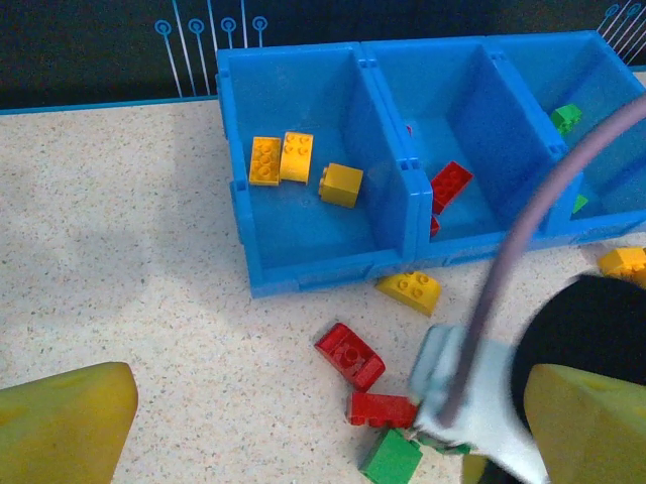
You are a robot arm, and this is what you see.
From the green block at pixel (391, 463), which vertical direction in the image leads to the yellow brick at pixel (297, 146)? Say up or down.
Up
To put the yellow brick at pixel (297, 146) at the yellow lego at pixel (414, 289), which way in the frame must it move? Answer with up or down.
Down
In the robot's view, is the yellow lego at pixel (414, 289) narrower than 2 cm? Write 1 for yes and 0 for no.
0
